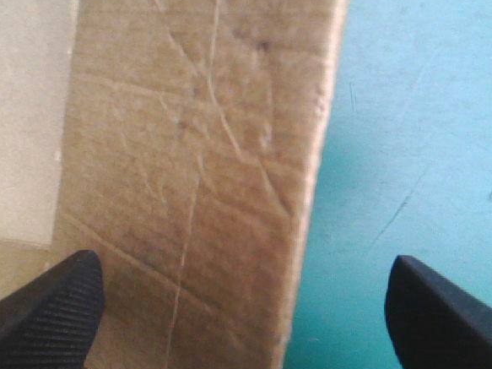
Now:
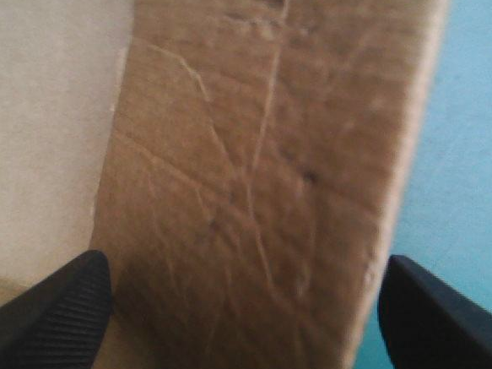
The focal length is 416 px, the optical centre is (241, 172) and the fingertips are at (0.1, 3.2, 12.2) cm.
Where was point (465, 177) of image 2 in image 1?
[435, 104]
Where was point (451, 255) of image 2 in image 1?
[426, 180]
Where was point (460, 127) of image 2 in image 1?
[428, 55]
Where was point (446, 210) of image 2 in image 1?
[419, 137]
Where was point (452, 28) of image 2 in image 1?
out of view
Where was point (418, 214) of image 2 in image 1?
[393, 143]
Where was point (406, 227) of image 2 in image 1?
[383, 157]
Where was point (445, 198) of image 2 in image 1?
[417, 125]
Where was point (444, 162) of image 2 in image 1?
[415, 91]
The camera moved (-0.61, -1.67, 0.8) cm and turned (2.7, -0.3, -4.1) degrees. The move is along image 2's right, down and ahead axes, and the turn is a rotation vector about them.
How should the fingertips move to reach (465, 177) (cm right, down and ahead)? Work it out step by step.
Match in image 1: (435, 104)
Lens distortion: small
With the camera's turn undone = (435, 104) rotated by (-2.7, 0.3, 4.1) degrees = (440, 138)
Parallax in y = 138 - 177 = -39 px
Pixels from centre = 138 - 172 = -34 px
Depth = (focal length × move down - pixels from centre × move ahead) / parallax = (416 × (-1.67) - (-34) × 0.8) / (-39) = (-694.72 - (-27.2)) / (-39) = -667.52 / (-39) = 17.1 cm
Right of the camera = (x - centre x) × depth / focal length = (465 - 241) × 17.1 / 416 = 9.2 cm
Down from the camera = (y - centre y) × depth / focal length = (177 - 172) × 17.1 / 416 = 0.2 cm
From the fingertips = (right, down, depth) - fingertips = (9.2, 0.2, 17.1) - (0.1, 3.2, 12.2) = (9.1, -3.0, 4.9) cm
Between the fingers? no
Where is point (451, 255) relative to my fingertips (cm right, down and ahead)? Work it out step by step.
Match in image 1: (426, 180)
Lens distortion: small
With the camera's turn undone = (426, 180) rotated by (-2.7, 0.3, 4.1) degrees = (427, 213)
Parallax in y = 213 - 255 = -42 px
Pixels from centre = 213 - 172 = 41 px
Depth = (focal length × move down - pixels from centre × move ahead) / parallax = (416 × (-1.67) - 41 × 0.8) / (-42) = (-694.72 - 32.8) / (-42) = -727.52 / (-42) = 17.3 cm
Right of the camera = (x - centre x) × depth / focal length = (451 - 241) × 17.3 / 416 = 8.7 cm
Down from the camera = (y - centre y) × depth / focal length = (255 - 172) × 17.3 / 416 = 3.5 cm
From the fingertips = (right, down, depth) - fingertips = (8.7, 3.5, 17.3) - (0.1, 3.2, 12.2) = (8.6, 0.3, 5.1) cm
Between the fingers? no
